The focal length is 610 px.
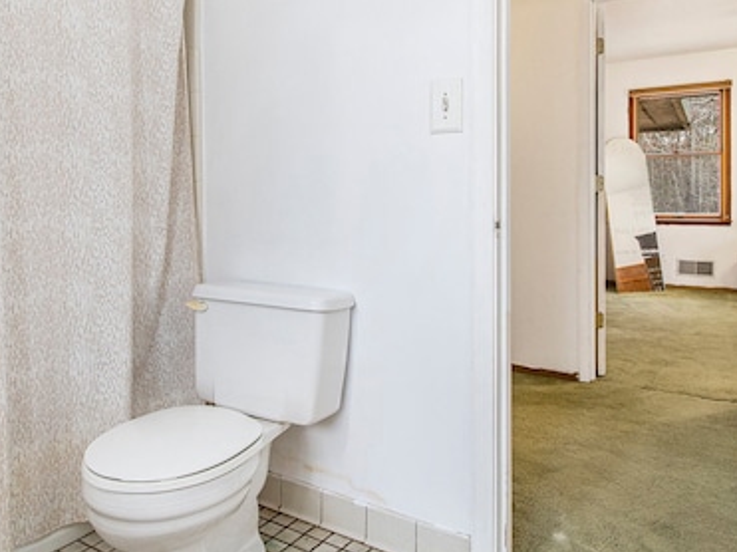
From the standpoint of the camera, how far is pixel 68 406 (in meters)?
1.67

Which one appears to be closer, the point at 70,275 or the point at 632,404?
the point at 70,275

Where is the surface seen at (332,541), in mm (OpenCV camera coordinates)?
(-109, 751, 1806)

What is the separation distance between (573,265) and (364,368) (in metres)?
1.81

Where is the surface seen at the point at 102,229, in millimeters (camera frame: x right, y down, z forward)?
(-771, -136, 1701)

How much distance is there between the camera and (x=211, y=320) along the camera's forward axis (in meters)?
1.78

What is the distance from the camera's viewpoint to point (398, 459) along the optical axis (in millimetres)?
1731

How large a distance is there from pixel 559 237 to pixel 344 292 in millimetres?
1822

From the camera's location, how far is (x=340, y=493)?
184cm

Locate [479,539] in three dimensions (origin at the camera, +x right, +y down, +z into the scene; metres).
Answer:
(0.27, 0.65, 1.61)

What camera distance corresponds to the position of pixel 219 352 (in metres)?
1.77

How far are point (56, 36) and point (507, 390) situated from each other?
59.9 inches

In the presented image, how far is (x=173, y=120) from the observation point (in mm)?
1916

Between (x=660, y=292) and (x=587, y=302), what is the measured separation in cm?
326

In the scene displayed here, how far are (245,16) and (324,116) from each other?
0.46 metres

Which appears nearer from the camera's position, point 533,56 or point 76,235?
point 76,235

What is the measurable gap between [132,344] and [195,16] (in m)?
1.11

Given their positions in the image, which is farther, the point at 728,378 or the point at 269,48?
the point at 728,378

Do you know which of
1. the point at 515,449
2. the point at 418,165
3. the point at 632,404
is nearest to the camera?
the point at 418,165

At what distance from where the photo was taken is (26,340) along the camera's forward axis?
157cm

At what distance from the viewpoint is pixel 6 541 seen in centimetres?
151

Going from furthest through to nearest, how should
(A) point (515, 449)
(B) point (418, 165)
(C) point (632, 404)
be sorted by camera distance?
(C) point (632, 404) > (A) point (515, 449) > (B) point (418, 165)

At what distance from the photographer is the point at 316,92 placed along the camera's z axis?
1.76 m
